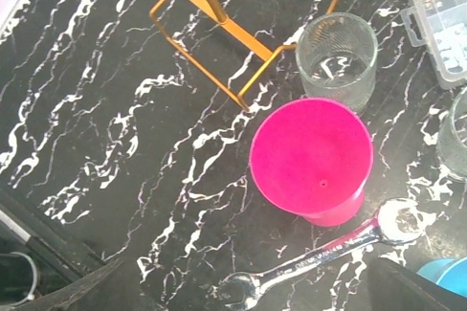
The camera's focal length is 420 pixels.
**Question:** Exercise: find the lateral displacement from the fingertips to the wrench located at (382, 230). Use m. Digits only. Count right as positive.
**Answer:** 0.132

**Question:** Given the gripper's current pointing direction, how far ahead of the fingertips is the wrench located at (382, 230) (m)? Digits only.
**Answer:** 0.175

